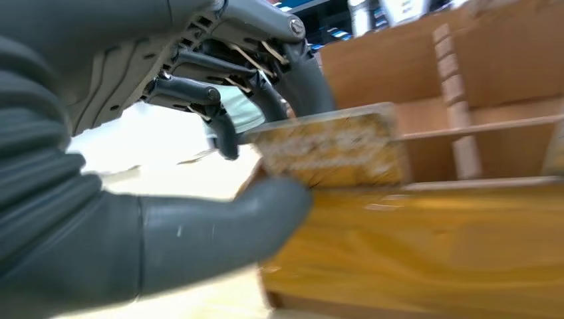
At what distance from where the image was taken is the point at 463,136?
4.86 inches

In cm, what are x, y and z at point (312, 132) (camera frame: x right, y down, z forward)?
(1.1, -1.1, 10.7)

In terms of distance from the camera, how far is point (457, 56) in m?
0.21

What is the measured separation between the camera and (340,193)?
123 millimetres

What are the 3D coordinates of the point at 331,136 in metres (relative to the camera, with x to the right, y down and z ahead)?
(0.018, -0.009, 0.105)

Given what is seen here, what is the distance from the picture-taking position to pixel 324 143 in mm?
109

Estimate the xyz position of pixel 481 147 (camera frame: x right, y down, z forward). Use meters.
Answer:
(0.087, -0.007, 0.124)

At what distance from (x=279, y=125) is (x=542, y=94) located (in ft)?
0.69

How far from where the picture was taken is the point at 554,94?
199mm

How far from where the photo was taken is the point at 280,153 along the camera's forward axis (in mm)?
120

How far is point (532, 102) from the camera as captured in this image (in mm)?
205

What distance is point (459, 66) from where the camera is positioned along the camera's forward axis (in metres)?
0.21

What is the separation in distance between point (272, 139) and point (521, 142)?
0.10 m

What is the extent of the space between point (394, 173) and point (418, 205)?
0.01 meters

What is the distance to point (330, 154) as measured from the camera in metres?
0.11
